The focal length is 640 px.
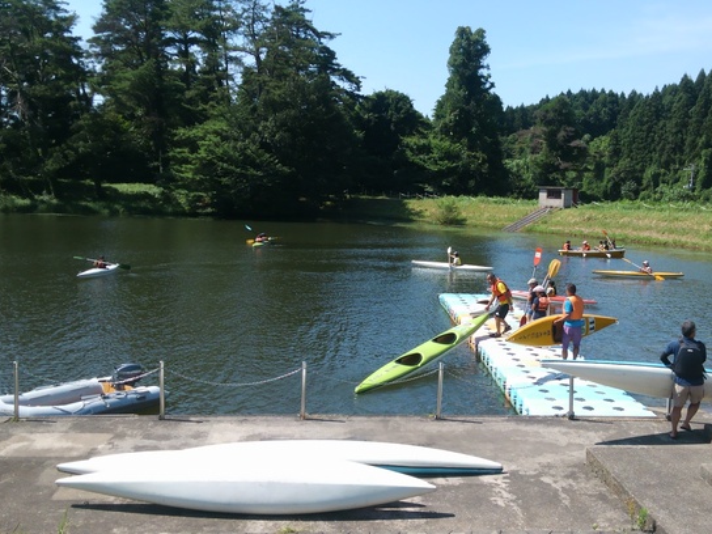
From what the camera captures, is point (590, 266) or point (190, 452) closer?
point (190, 452)

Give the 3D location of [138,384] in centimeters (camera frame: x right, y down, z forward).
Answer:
(-510, 276, 1541)

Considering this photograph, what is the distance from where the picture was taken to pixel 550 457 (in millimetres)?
9041

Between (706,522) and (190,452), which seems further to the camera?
(190,452)

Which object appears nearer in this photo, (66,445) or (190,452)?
(190,452)

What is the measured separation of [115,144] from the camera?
75533 millimetres

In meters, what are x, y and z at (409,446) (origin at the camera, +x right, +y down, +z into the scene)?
(0.73, 2.45, 8.64)

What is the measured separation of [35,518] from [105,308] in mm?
17721

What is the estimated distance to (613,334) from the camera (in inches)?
819

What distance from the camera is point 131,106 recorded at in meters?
75.9

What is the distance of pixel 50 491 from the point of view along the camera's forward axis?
8140 mm

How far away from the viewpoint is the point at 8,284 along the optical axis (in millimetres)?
28232

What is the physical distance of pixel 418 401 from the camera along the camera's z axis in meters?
14.6

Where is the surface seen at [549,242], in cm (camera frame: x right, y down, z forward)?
(1612, -202, 5223)

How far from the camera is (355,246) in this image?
4681 cm

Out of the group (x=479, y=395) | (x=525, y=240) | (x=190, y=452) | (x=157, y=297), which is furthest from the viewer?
(x=525, y=240)

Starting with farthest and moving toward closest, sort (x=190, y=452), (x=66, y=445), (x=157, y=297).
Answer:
1. (x=157, y=297)
2. (x=66, y=445)
3. (x=190, y=452)

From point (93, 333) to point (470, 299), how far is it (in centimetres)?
1358

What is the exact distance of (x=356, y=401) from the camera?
14.6m

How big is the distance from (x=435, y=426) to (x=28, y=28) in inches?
3021

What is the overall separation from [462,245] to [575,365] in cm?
3934

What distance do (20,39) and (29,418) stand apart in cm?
7226

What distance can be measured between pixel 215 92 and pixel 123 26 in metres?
12.9
